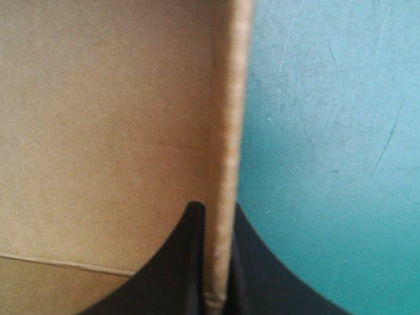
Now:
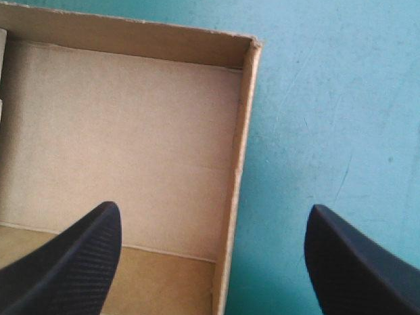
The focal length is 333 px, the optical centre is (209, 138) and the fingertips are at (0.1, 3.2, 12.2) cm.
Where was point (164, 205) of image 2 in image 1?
[108, 206]
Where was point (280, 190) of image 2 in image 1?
[288, 162]
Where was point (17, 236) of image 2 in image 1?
out of view
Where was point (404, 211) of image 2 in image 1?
out of view
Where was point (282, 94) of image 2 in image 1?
[294, 5]
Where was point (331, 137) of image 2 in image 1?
[371, 77]
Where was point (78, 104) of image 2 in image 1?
out of view
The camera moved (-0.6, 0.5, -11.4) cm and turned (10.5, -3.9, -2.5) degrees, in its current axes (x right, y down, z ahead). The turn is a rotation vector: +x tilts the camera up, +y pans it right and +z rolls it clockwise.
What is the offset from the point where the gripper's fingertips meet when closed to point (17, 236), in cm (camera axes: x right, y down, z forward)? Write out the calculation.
Same point in image 1: out of view, so can't triangulate
Depth ≈ 29.8 cm
Right of the camera ≈ -16.9 cm
Down from the camera ≈ 8.7 cm
From the fingertips = (right, down, depth) − fingertips = (-16.9, 8.7, 29.8) − (0.1, 3.2, 12.2) = (-17.0, 5.5, 17.6) cm
Between the fingers? no
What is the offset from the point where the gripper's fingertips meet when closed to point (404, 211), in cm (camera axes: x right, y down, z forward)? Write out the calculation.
Same point in image 1: out of view, so can't triangulate
Depth ≈ 28.5 cm
Right of the camera ≈ 16.5 cm
Down from the camera ≈ 6.1 cm
From the fingertips = (right, down, depth) − fingertips = (16.5, 6.1, 28.5) − (0.1, 3.2, 12.2) = (16.4, 2.9, 16.3) cm
Between the fingers? no
